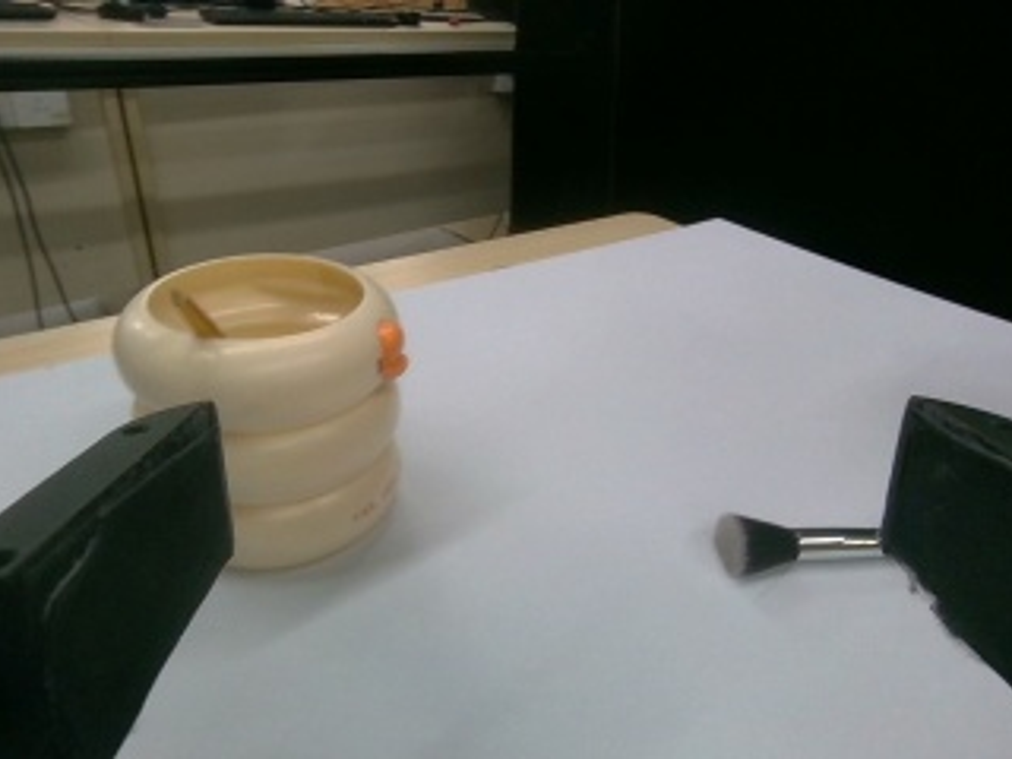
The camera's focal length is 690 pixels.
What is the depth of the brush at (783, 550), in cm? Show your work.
True size ≈ 6.5 cm
Edge pixels: (714, 543), (862, 559)
Size in the image = √((862 - 714)² + (559 - 543)²) = 149 px
Depth = focal length × true size / size in the image = 690 × 6.5 / 149 = 30.1 cm
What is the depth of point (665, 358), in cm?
43.8
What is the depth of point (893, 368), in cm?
44.7
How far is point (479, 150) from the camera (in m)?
1.924
